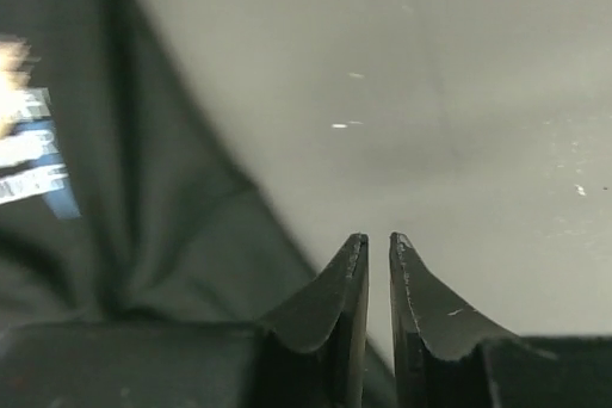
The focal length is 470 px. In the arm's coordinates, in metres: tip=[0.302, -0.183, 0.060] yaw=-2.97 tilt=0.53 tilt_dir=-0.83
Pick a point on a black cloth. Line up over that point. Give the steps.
Black cloth: at (123, 216)
Spot straight below the gripper: (411, 192)
Gap right in the picture ≈ -0.137 m
Gap up in the picture ≈ -0.024 m
Picture right, in the arm's axes = (cos(yaw), sin(yaw)) = (cos(-2.97), sin(-2.97)) = (-0.985, -0.171)
Picture up, in the arm's axes = (-sin(yaw), cos(yaw)) = (0.171, -0.985)
Move = gap right · picture right + gap up · picture up = -0.137 · (-0.985, -0.171) + (-0.024) · (0.171, -0.985) = (0.131, 0.047) m
New position = tip + move = (0.302, -0.183) + (0.131, 0.047) = (0.433, -0.136) m
Length of the move = √(0.131² + 0.047²) = 0.139 m
Lined up to begin with (within 0.02 m)? 0.139 ≥ 0.02, so no
